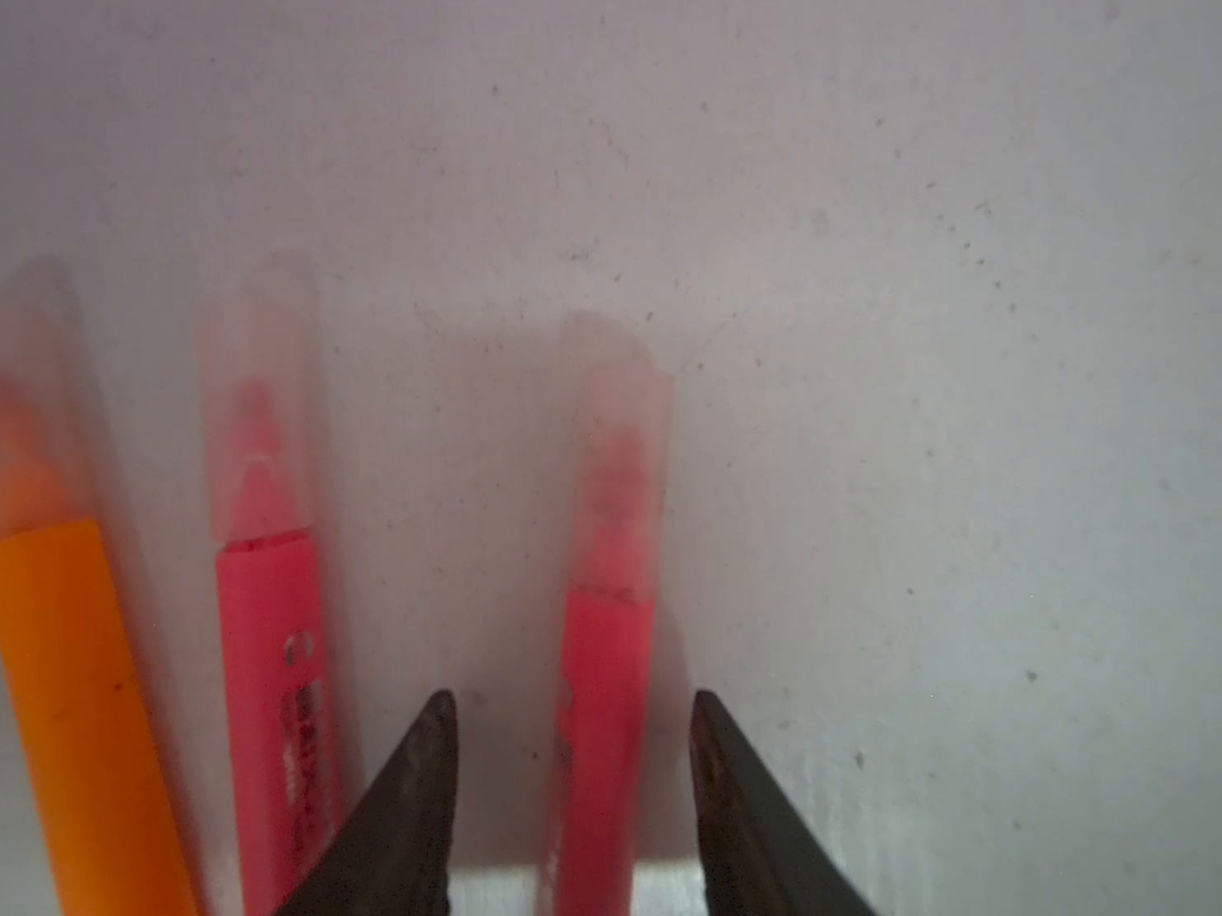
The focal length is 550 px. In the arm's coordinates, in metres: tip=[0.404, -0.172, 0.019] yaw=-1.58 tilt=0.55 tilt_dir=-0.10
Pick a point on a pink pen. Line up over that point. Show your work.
Pink pen: pixel (604, 700)
Going straight down, the gripper lands at: (570, 726)
Offset right in the image ≈ 0.005 m
Offset up in the image ≈ 0.005 m
Image right, in the arm's axes = (cos(yaw), sin(yaw)) = (cos(-1.58), sin(-1.58)) = (-0.009, -1.000)
Image up, in the arm's axes = (-sin(yaw), cos(yaw)) = (1.000, -0.009)
Move = offset right × image right + offset up × image up = 0.005 × (-0.009, -1.000) + 0.005 × (1.000, -0.009) = (0.005, -0.005) m
New position = tip + move = (0.404, -0.172) + (0.005, -0.005) = (0.409, -0.177) m
Distance to move = √(0.005² + (-0.005)²) = 0.007 m
Lined up already (within 0.02 m)? 0.007 < 0.02, so yes
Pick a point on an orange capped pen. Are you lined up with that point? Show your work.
Orange capped pen: pixel (68, 700)
Going straight down, the gripper lands at: (570, 726)
Offset right in the image ≈ -0.081 m
Offset up in the image ≈ 0.006 m
Image right, in the arm's axes = (cos(yaw), sin(yaw)) = (cos(-1.58), sin(-1.58)) = (-0.009, -1.000)
Image up, in the arm's axes = (-sin(yaw), cos(yaw)) = (1.000, -0.009)
Move = offset right × image right + offset up × image up = -0.081 × (-0.009, -1.000) + 0.006 × (1.000, -0.009) = (0.007, 0.081) m
New position = tip + move = (0.404, -0.172) + (0.007, 0.081) = (0.411, -0.091) m
Distance to move = √(0.007² + 0.081²) = 0.081 m
Lined up (within 0.02 m)? 0.081 ≥ 0.02, so no
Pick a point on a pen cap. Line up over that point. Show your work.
Pen cap: pixel (619, 443)
Going straight down, the gripper lands at: (570, 726)
Offset right in the image ≈ 0.010 m
Offset up in the image ≈ 0.045 m
Image right, in the arm's axes = (cos(yaw), sin(yaw)) = (cos(-1.58), sin(-1.58)) = (-0.009, -1.000)
Image up, in the arm's axes = (-sin(yaw), cos(yaw)) = (1.000, -0.009)
Move = offset right × image right + offset up × image up = 0.010 × (-0.009, -1.000) + 0.045 × (1.000, -0.009) = (0.045, -0.010) m
New position = tip + move = (0.404, -0.172) + (0.045, -0.010) = (0.449, -0.182) m
Distance to move = √(0.045² + (-0.010)²) = 0.046 m
Lined up already (within 0.02 m)? 0.046 ≥ 0.02, so no
